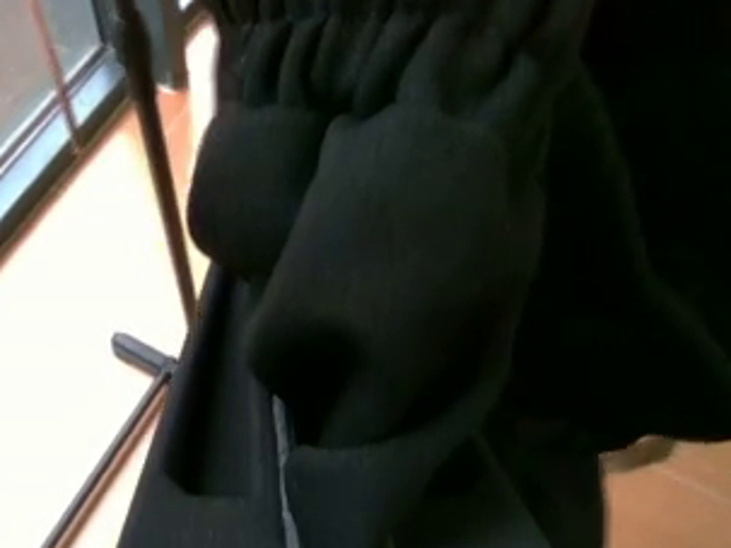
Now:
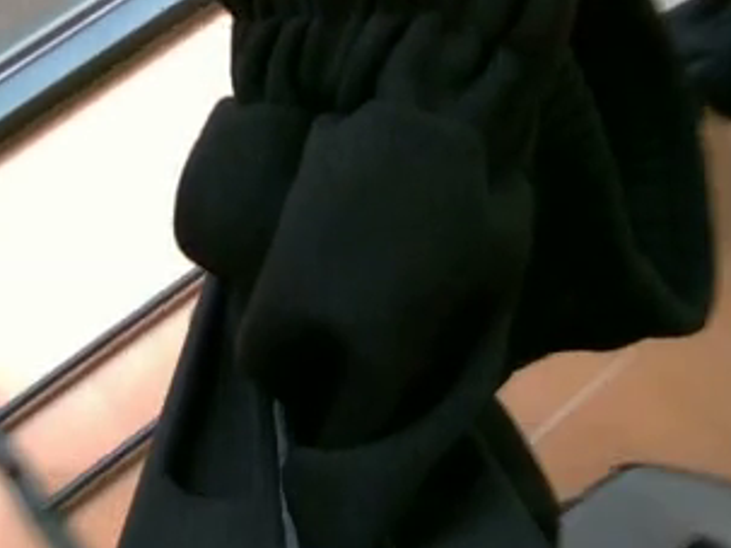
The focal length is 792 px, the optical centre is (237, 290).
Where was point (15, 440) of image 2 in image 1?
out of view
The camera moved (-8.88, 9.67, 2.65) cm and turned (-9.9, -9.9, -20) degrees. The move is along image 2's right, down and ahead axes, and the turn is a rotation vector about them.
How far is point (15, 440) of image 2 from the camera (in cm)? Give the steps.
Same point in image 1: out of view, so can't triangulate
Depth by eye ~ 120.7 cm
